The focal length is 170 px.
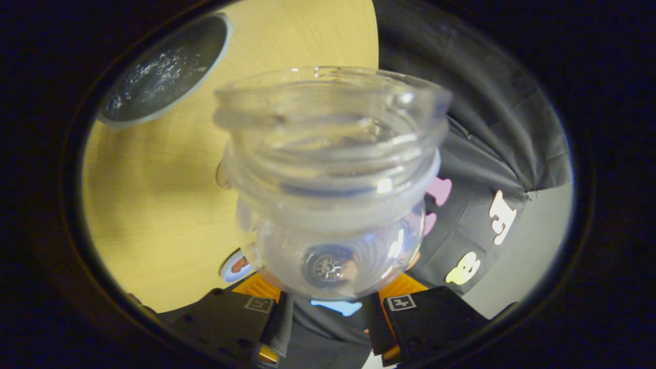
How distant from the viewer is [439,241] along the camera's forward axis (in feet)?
2.232

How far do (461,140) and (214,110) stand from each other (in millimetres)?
1089

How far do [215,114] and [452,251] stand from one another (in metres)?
1.054

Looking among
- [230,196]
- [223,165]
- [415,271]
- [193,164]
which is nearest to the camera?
[193,164]

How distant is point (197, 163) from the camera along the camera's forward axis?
201 millimetres

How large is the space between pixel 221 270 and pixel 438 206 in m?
0.954

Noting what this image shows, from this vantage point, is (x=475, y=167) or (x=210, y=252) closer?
(x=210, y=252)

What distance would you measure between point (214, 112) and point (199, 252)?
0.350 meters

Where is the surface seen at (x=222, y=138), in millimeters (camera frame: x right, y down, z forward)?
(-179, -99, 221)

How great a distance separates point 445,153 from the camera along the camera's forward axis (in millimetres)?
758

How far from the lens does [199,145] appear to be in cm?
18.8

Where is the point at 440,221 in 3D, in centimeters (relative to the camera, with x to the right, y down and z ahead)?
(54.3, 17.2, 70.2)

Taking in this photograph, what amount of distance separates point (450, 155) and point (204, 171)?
104.6cm

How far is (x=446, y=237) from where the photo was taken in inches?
26.69

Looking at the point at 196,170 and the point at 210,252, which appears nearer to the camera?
the point at 196,170

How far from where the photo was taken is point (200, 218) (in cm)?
25.6

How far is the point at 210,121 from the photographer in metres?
0.181

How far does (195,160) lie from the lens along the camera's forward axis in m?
0.195

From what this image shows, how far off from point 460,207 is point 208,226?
3.399 feet

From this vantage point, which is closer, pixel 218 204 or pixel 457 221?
pixel 218 204

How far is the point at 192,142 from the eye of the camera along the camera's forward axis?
174 mm

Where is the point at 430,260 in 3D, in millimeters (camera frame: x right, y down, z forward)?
(491, 394, 666)

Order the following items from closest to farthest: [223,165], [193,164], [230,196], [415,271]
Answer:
[193,164]
[223,165]
[230,196]
[415,271]
